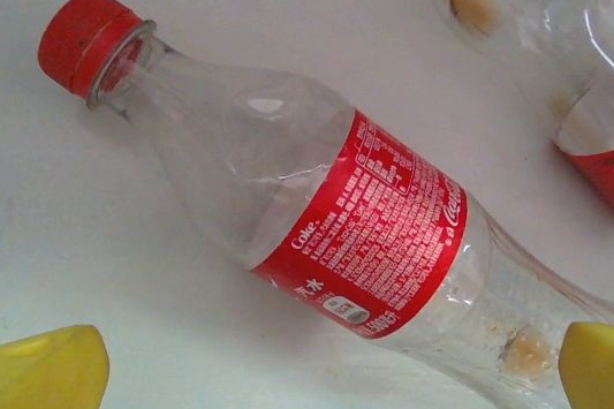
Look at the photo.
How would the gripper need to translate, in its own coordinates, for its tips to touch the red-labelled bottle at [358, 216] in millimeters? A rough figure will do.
7mm right, 10mm up, 37mm forward

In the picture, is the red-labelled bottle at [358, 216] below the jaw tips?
no

